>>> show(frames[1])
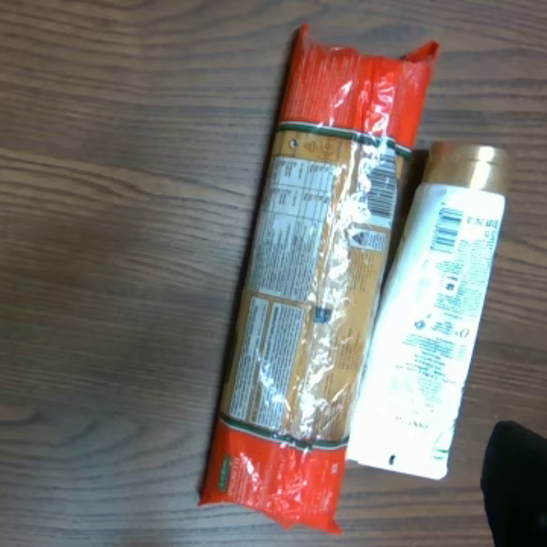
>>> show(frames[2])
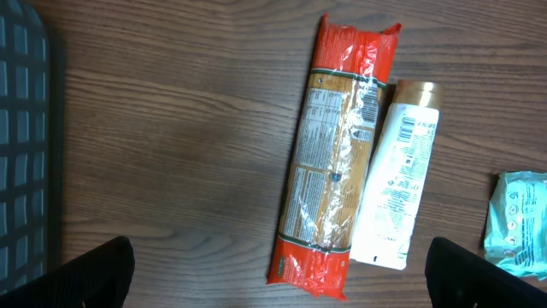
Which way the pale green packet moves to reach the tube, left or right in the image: left.
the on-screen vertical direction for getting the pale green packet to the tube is up
